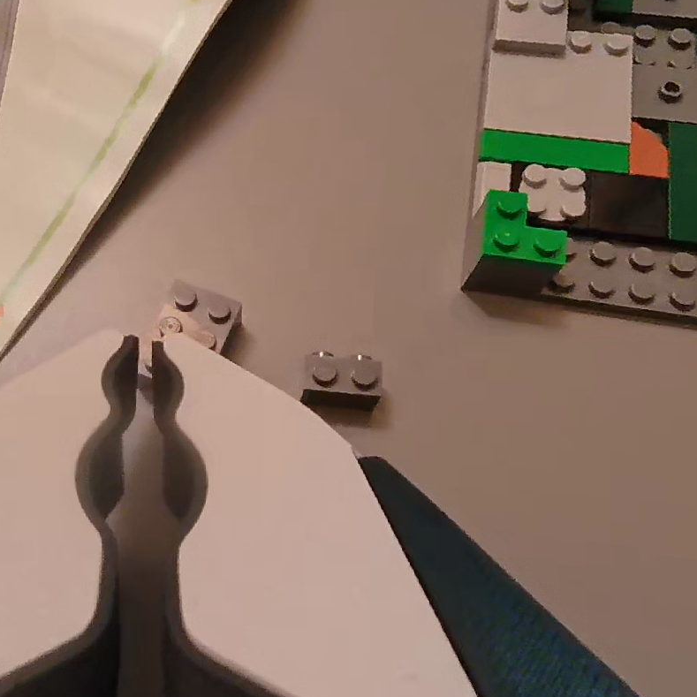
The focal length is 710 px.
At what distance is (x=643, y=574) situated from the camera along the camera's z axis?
0.518ft

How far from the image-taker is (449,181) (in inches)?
7.45

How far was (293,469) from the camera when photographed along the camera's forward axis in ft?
0.309

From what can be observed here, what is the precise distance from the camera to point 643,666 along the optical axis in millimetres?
150

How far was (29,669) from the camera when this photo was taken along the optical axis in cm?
5.9

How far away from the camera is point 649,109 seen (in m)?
0.198

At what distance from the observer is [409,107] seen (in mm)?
197

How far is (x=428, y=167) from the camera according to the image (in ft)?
0.623
